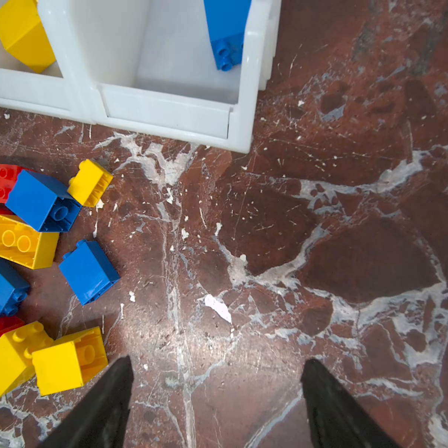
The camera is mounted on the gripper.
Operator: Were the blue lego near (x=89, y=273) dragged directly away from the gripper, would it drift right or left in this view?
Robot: left
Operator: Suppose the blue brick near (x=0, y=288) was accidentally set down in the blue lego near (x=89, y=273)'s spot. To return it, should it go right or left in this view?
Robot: left
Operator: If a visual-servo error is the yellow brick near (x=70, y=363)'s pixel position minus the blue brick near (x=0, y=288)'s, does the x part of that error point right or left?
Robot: right
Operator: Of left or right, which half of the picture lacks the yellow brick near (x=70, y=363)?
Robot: right
